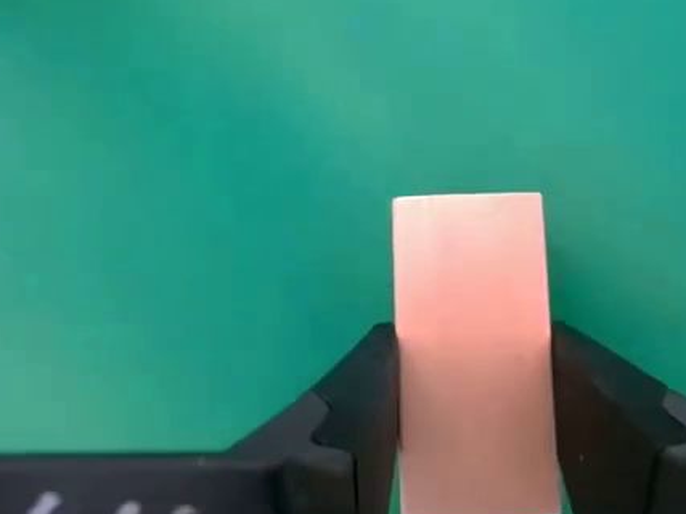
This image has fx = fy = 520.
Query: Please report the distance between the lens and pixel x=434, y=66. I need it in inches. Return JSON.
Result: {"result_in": 5.0}
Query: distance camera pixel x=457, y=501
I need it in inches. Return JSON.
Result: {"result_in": 3.7}
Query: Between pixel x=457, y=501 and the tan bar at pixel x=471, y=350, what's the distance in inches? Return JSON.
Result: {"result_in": 1.1}
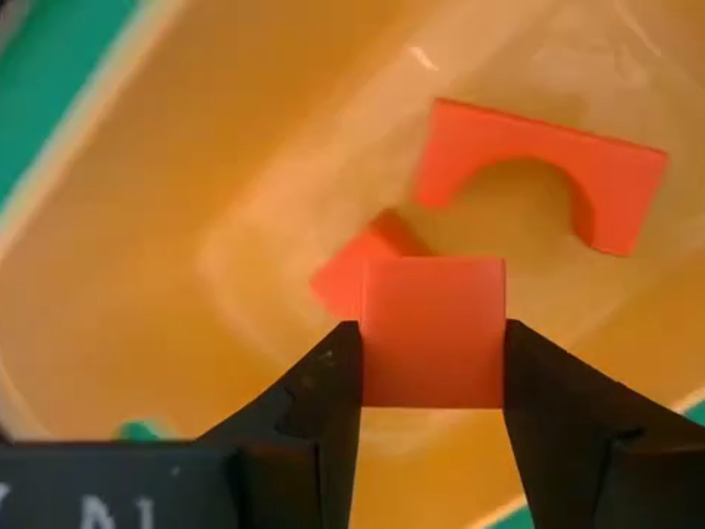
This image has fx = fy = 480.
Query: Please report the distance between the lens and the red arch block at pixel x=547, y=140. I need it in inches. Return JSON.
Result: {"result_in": 4.9}
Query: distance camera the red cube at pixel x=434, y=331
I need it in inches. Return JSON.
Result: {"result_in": 4.0}
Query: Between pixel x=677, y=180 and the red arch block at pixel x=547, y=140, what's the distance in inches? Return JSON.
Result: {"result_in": 2.0}
